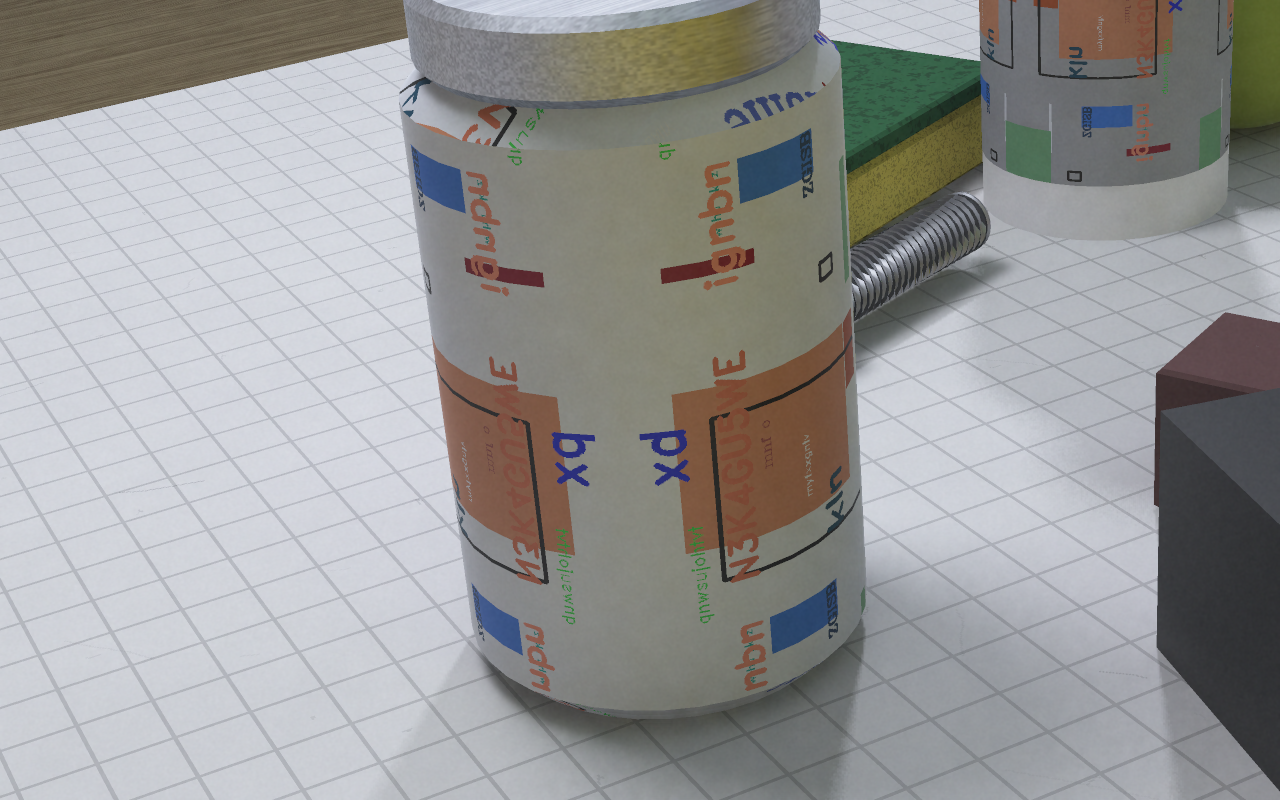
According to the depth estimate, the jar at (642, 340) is 14.5 inches from the camera.
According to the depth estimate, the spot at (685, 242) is 14.3 inches from the camera.
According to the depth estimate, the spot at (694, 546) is 15.2 inches from the camera.
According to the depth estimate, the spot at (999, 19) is 22.8 inches from the camera.
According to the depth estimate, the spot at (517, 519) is 15.5 inches from the camera.
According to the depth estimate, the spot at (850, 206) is 23.2 inches from the camera.
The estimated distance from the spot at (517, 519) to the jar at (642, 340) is 1.8 inches.
